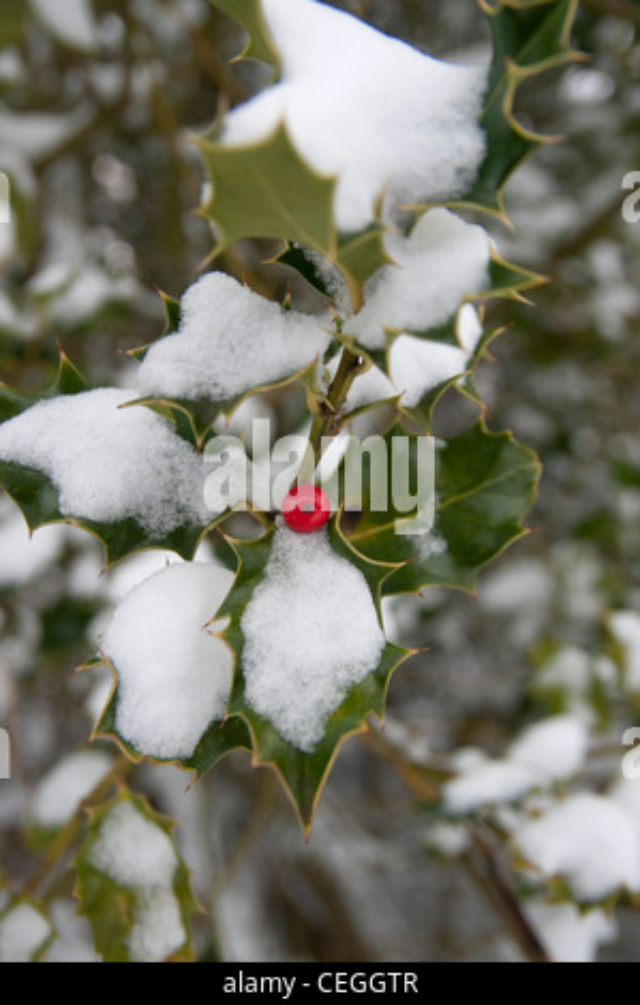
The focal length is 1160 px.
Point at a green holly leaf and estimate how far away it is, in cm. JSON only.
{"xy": [349, 708], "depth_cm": 20.4}
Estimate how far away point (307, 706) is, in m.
0.206
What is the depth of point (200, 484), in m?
0.231
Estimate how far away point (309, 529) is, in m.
0.220
